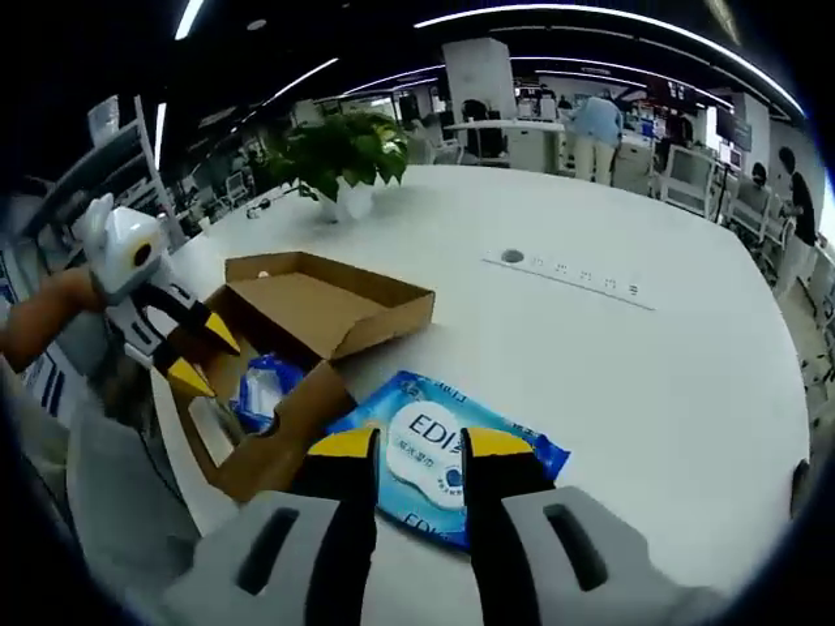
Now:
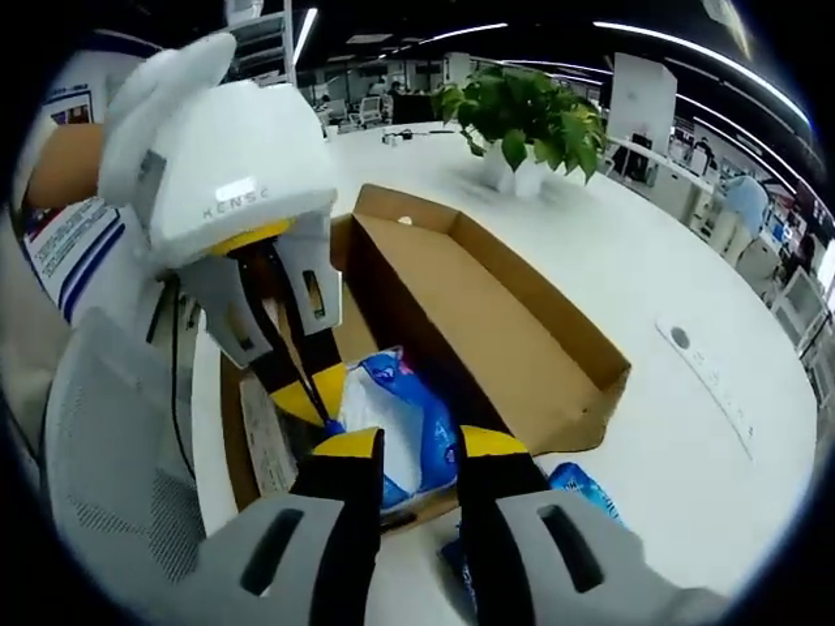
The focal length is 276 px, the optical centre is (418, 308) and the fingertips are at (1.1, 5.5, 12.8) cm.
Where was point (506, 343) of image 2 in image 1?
[329, 318]
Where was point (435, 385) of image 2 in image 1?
[295, 362]
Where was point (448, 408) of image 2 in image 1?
[302, 369]
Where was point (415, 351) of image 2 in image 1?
[283, 350]
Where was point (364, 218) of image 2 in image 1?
[235, 283]
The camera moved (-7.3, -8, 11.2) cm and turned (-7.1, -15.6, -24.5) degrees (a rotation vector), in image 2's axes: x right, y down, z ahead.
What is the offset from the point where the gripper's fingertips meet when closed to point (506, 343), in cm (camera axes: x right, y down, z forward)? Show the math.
Match in image 1: (329, 318)
Lens distortion: too large to triangulate
Depth by eye ≈ 20.3 cm
Right of the camera ≈ 6.8 cm
Down from the camera ≈ 2.7 cm
From the fingertips = (right, down, depth) − fingertips = (6.8, 2.7, 20.3) − (1.1, 5.5, 12.8) = (5.7, -2.8, 7.5) cm
Between the fingers? no
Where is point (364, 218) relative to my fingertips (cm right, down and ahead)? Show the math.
Match in image 1: (235, 283)
Lens distortion: too large to triangulate
Depth by eye ≈ 30.1 cm
Right of the camera ≈ -6.2 cm
Down from the camera ≈ -10.4 cm
From the fingertips = (right, down, depth) − fingertips = (-6.2, -10.4, 30.1) − (1.1, 5.5, 12.8) = (-7.3, -15.9, 17.3) cm
Between the fingers? no
